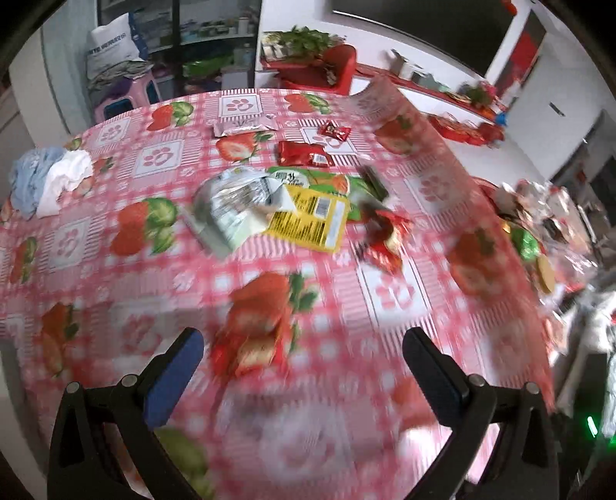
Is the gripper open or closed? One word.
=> Open
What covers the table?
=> A red and white checked tablecloth
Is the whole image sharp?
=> No, parts are blurry
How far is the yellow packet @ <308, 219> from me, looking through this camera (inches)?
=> 9.6
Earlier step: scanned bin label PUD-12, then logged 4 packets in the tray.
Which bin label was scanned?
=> PUD-12
